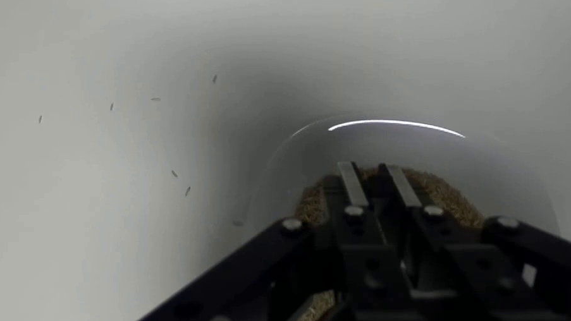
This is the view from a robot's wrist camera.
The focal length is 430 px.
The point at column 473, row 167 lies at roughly 35 centimeters from the camera.
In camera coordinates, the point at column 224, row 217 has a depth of 35 centimeters.
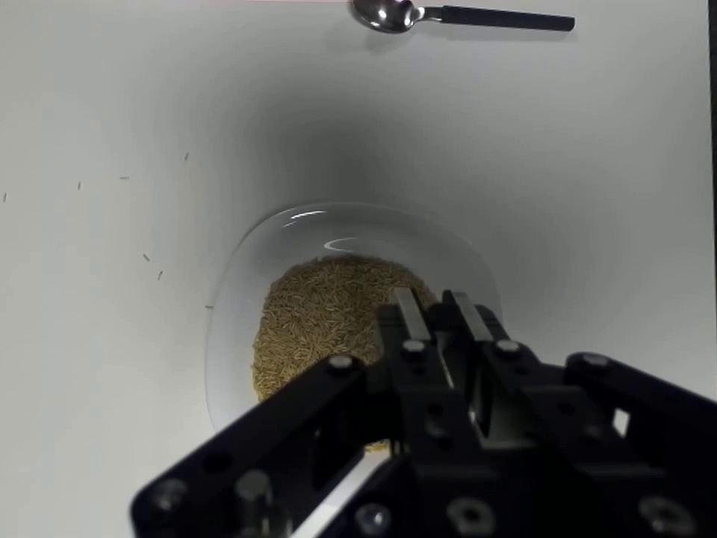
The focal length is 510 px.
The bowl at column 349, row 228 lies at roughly 42 centimeters from the camera.
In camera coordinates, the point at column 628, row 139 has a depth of 44 centimeters.
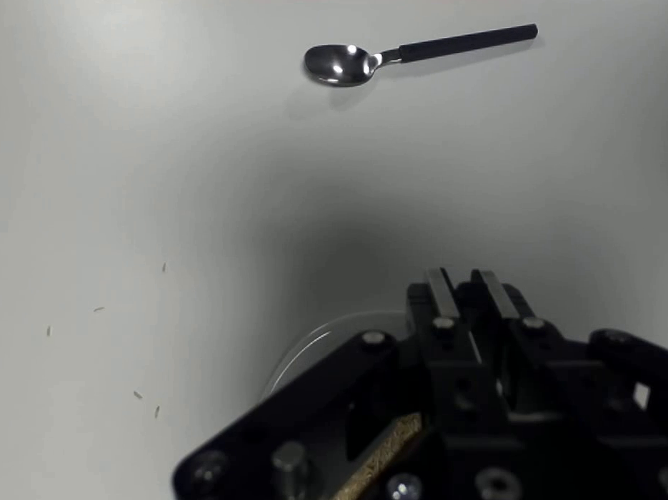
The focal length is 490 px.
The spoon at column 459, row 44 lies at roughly 40 centimeters from the camera.
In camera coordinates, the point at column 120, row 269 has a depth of 38 centimeters.
